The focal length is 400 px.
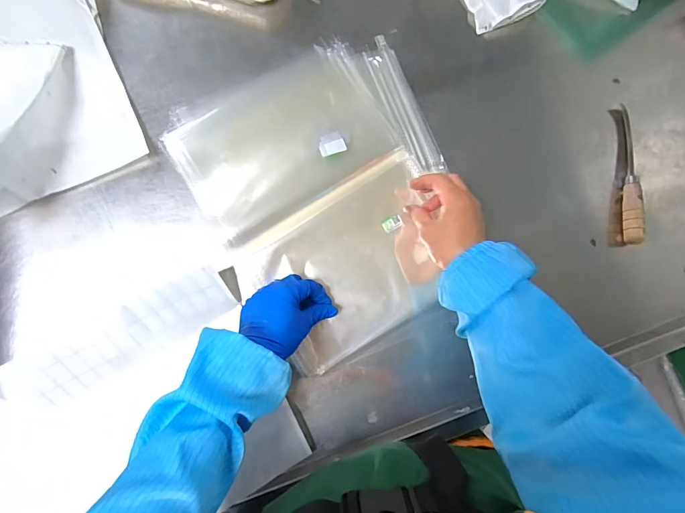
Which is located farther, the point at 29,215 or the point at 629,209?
the point at 629,209

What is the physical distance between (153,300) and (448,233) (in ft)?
1.158

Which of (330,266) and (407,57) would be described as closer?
(330,266)

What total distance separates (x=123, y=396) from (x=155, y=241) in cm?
20.4

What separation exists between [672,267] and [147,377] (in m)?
0.756

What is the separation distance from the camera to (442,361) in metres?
0.527

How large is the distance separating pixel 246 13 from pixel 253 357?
19.09 inches

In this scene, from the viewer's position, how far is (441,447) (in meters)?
0.390

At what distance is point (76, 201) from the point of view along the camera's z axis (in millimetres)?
519

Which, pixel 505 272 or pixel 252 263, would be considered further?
pixel 252 263

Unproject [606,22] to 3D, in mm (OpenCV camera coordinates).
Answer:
(458, -406, 686)

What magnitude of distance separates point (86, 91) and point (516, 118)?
0.613 meters

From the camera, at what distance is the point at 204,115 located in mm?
528

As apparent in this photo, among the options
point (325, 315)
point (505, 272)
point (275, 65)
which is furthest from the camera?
point (275, 65)

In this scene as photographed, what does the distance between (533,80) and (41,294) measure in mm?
749

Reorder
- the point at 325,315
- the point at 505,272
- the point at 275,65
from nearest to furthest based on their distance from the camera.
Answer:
the point at 505,272 → the point at 325,315 → the point at 275,65

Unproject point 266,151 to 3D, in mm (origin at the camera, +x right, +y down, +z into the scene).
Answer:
(-101, -140, 524)

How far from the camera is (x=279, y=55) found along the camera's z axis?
55.5 centimetres

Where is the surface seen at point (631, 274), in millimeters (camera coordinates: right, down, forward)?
(415, 26, 569)

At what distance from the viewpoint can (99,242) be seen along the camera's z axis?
20.42 inches

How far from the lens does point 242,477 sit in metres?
0.469

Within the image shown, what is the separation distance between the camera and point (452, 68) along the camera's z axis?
58.4cm

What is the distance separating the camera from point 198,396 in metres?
0.349
